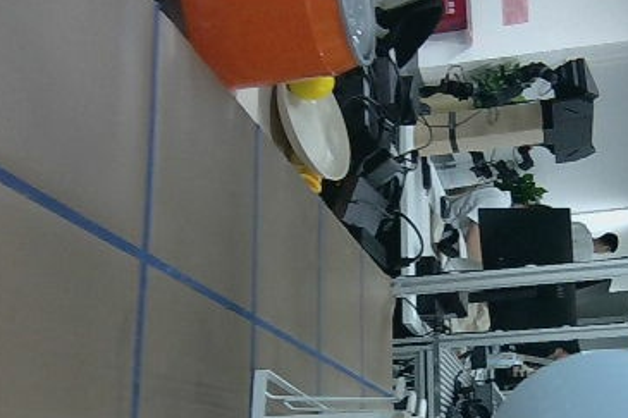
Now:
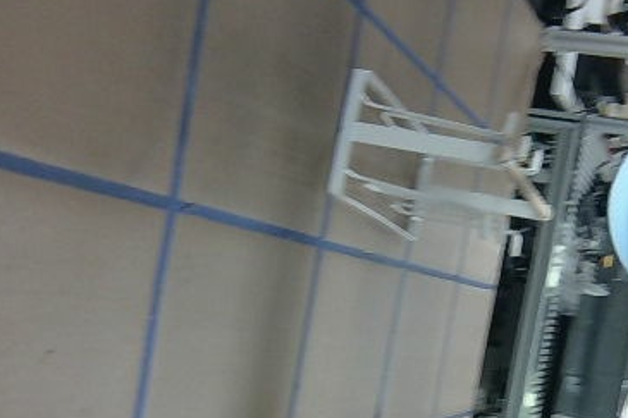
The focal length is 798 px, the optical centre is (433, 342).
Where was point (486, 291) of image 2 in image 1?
out of view
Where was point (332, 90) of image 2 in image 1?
[241, 395]
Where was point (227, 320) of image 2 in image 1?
out of view
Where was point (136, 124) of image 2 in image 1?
out of view
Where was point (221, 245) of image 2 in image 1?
out of view
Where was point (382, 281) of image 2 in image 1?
out of view
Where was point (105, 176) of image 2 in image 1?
out of view
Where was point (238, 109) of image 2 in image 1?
out of view
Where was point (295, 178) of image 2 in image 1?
out of view
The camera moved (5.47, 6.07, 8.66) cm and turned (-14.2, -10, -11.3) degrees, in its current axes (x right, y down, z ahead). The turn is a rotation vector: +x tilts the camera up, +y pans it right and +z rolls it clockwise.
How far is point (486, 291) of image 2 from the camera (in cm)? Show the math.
In image 1: out of view, so can't triangulate
Estimated depth ≈ 141.6 cm
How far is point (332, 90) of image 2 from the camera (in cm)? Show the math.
In image 1: (241, 395)
Lens distortion: small
Corrected for the turn = (241, 395) rotated by (14.2, 10, 11.3) degrees = (394, 173)
Disparity in y = 173 − 90 = 83 px
Pixels from centre = 173 − 342 = -169 px
Depth = (focal length × move down − pixels from centre × move ahead) / disparity = (798 × 6.07 − (-169) × 8.66) / 83 = (4843.86 − (-1463.54)) / 83 = 6307.4 / 83 = 76.0 cm
